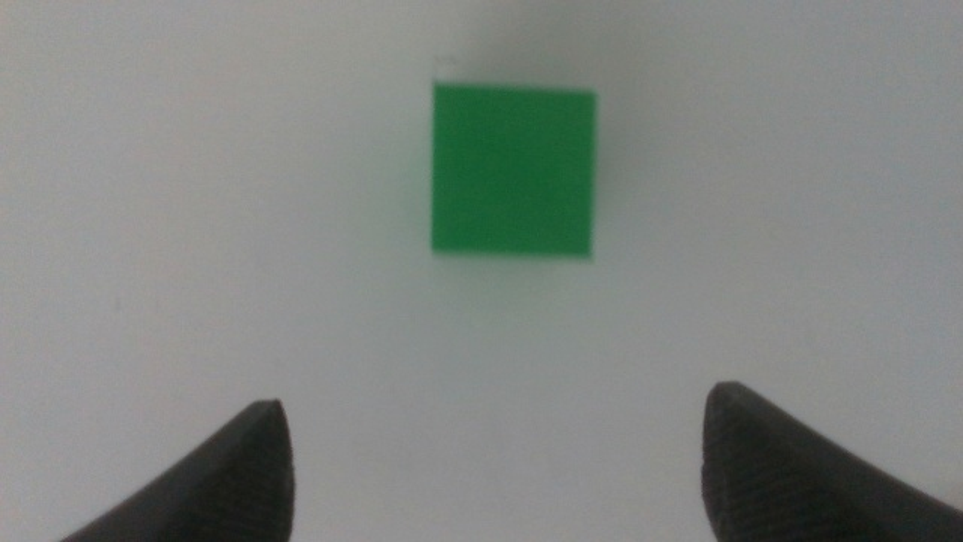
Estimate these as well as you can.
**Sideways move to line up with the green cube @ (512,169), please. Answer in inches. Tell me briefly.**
Roughly 0.2 inches to the right for the green cube @ (512,169).

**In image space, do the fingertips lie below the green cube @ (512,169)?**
Yes.

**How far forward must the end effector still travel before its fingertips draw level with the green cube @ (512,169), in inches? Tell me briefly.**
3.7 inches more.

